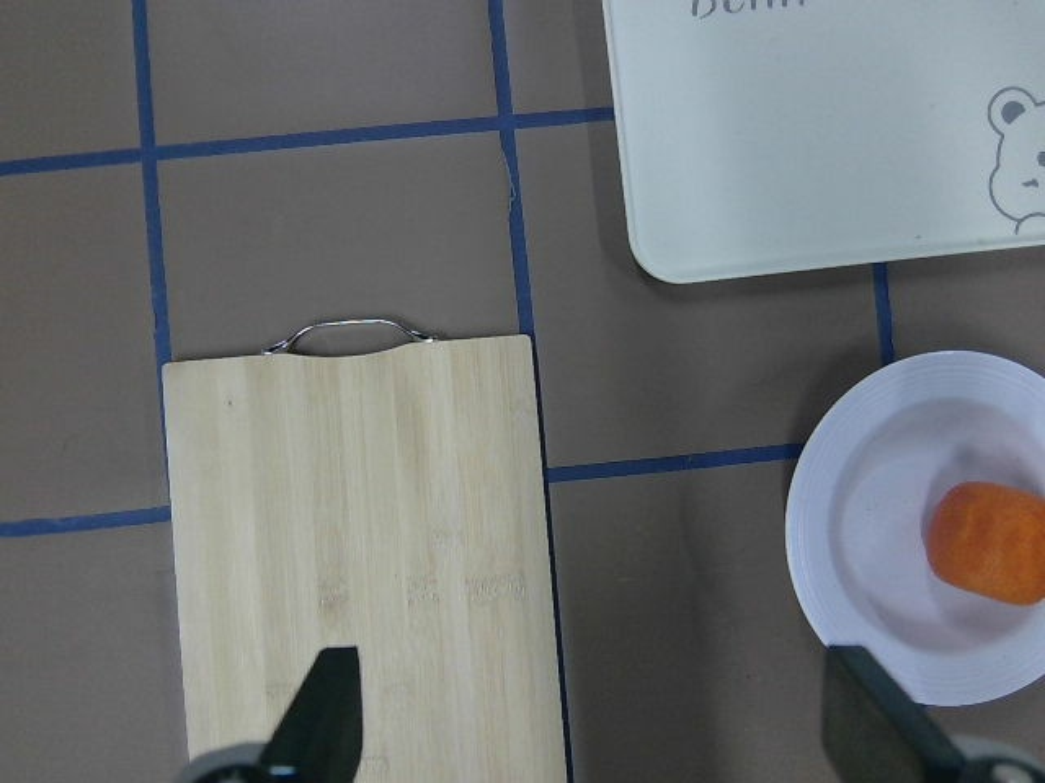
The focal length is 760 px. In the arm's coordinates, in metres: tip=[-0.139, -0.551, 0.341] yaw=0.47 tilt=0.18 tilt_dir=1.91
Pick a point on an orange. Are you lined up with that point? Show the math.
Orange: at (985, 542)
Where the gripper would land: (539, 515)
Gap right in the picture ≈ 0.264 m
Gap up in the picture ≈ -0.017 m
Picture right, in the arm's axes = (cos(yaw), sin(yaw)) = (cos(0.47), sin(0.47)) = (0.892, 0.453)
Picture up, in the arm's axes = (-sin(yaw), cos(yaw)) = (-0.453, 0.892)
Move = gap right · picture right + gap up · picture up = 0.264 · (0.892, 0.453) + (-0.017) · (-0.453, 0.892) = (0.243, 0.104) m
Goal = tip + move = (-0.139, -0.551) + (0.243, 0.104) = (0.104, -0.447) m
Distance to move = √(0.243² + 0.104²) = 0.264 m
Lined up (within 0.02 m)? 0.264 ≥ 0.02, so no
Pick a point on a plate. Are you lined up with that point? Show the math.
Plate: at (934, 423)
Where the gripper would land: (539, 515)
Gap right in the picture ≈ 0.257 m
Gap up in the picture ≈ 0.055 m
Picture right, in the arm's axes = (cos(yaw), sin(yaw)) = (cos(0.47), sin(0.47)) = (0.892, 0.453)
Picture up, in the arm's axes = (-sin(yaw), cos(yaw)) = (-0.453, 0.892)
Move = gap right · picture right + gap up · picture up = 0.257 · (0.892, 0.453) + 0.055 · (-0.453, 0.892) = (0.204, 0.165) m
Goal = tip + move = (-0.139, -0.551) + (0.204, 0.165) = (0.065, -0.386) m
Distance to move = √(0.204² + 0.165²) = 0.262 m
Lined up (within 0.02 m)? 0.262 ≥ 0.02, so no
